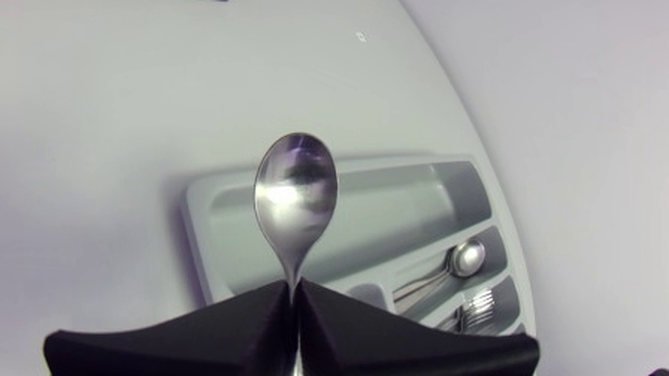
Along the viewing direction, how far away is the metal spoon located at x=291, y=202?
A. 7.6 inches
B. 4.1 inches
B
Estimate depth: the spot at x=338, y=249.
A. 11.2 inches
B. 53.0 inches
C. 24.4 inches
A
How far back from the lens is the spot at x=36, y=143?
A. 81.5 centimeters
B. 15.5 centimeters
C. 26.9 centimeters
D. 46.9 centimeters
B
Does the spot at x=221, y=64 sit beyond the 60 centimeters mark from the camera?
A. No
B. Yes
A
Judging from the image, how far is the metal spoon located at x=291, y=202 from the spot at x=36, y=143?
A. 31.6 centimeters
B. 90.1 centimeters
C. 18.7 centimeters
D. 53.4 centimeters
C
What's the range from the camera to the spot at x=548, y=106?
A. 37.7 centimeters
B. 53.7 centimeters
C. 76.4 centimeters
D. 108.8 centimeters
B
